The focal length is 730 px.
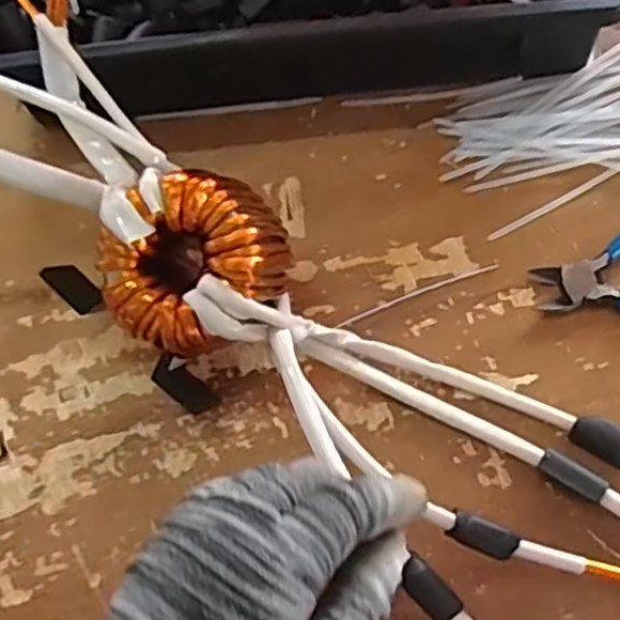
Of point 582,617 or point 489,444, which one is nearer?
point 582,617

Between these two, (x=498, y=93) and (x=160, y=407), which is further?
(x=498, y=93)

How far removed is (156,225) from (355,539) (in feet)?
0.569

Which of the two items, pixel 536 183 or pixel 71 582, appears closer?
pixel 71 582

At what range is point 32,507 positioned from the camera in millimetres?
373

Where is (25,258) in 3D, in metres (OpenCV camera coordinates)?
(-0.156, -0.028, 0.440)

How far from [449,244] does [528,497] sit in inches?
5.82

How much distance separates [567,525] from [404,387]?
4.11 inches

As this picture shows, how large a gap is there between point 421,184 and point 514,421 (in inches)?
6.08

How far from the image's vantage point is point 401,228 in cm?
41.8

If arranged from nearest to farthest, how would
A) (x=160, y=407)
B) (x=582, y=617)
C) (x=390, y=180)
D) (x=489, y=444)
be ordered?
(x=582, y=617) < (x=489, y=444) < (x=160, y=407) < (x=390, y=180)

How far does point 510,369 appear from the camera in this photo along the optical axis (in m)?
0.371

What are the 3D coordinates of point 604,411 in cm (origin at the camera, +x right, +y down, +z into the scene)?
(15.0, 5.1, 35.3)

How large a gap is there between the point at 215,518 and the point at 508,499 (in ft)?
0.520

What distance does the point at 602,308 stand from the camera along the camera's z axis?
0.378 meters

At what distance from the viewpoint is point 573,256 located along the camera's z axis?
39.4cm

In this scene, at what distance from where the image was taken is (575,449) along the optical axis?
345 mm

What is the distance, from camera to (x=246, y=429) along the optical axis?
1.235 feet

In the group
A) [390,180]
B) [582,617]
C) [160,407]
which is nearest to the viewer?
[582,617]

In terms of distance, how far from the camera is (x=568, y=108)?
0.437 metres

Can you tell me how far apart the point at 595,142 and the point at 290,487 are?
0.293m

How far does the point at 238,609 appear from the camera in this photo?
0.222 meters

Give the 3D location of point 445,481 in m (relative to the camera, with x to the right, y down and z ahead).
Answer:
(0.067, 0.084, 0.348)
